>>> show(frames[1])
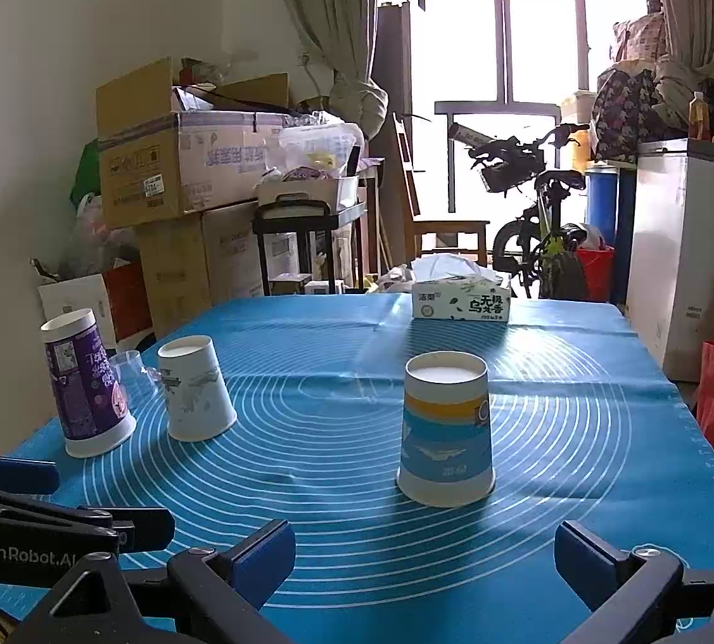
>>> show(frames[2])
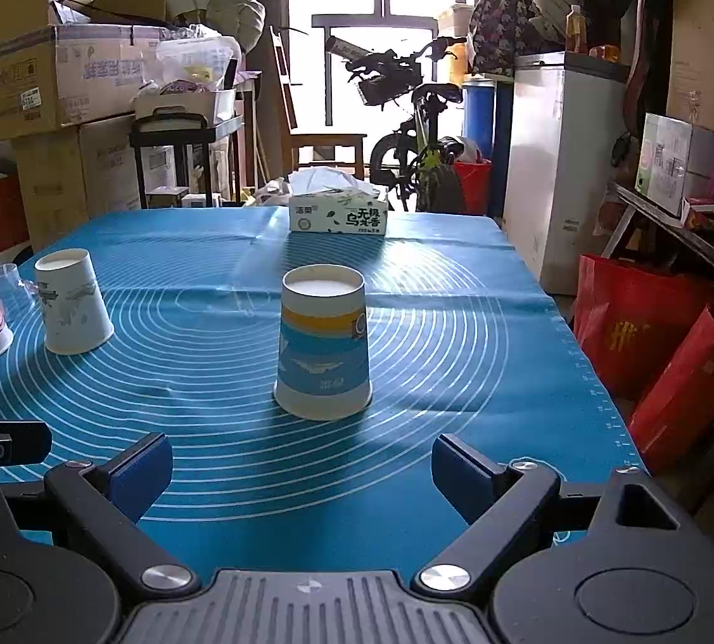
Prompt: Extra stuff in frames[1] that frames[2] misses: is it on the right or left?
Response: left

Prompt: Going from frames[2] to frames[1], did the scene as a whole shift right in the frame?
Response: yes

